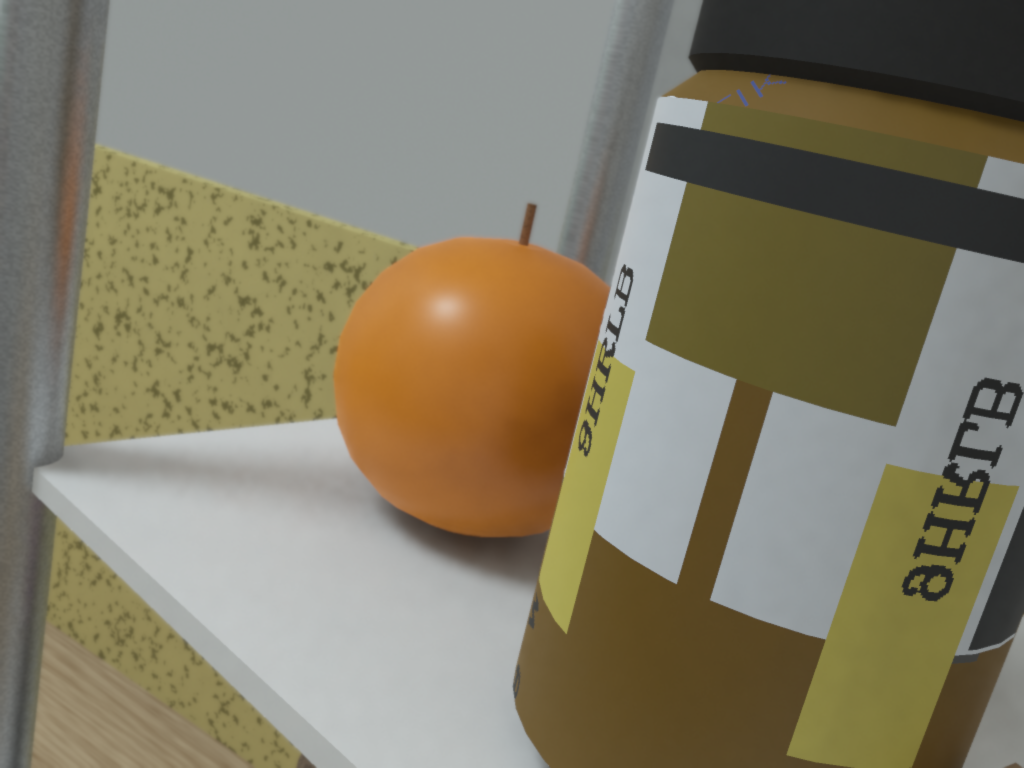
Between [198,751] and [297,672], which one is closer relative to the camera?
[297,672]

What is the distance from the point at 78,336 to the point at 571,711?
81.8cm

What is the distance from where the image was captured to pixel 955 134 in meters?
0.116

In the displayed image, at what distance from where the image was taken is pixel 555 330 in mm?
215

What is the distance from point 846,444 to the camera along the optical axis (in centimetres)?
12.5

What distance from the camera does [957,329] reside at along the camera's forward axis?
119mm

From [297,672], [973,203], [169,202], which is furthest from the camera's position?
[169,202]

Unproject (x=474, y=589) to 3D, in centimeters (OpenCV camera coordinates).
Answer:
(-0.9, 4.7, 22.2)

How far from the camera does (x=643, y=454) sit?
141mm

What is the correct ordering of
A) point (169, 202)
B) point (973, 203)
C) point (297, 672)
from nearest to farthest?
point (973, 203) → point (297, 672) → point (169, 202)

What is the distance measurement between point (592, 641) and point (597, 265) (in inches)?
9.28

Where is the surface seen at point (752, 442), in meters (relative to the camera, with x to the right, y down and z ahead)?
(0.032, 0.008, 0.129)

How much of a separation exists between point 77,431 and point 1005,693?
827 millimetres

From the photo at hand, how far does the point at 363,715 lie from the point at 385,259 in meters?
0.532

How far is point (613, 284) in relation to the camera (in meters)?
0.157

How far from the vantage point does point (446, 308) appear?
215 mm

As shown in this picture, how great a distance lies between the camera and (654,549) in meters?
0.140

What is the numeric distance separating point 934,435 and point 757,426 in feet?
0.071

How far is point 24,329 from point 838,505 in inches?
7.14

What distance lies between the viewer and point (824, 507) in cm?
12.7

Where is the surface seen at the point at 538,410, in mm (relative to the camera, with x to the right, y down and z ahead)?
(6, 6, 212)

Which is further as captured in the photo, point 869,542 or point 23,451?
point 23,451
